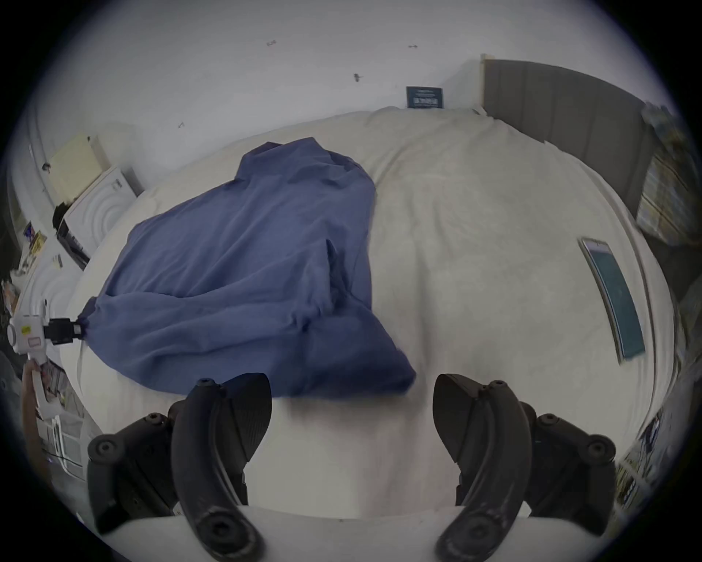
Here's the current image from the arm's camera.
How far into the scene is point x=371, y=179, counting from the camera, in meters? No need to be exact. around 0.25m
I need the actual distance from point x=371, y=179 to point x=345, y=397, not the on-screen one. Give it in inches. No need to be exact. around 10in
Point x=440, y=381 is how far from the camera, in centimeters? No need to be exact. around 10cm
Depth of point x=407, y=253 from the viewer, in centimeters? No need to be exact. around 18cm
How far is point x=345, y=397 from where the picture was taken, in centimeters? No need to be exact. around 12cm
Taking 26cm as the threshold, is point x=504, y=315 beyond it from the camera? no
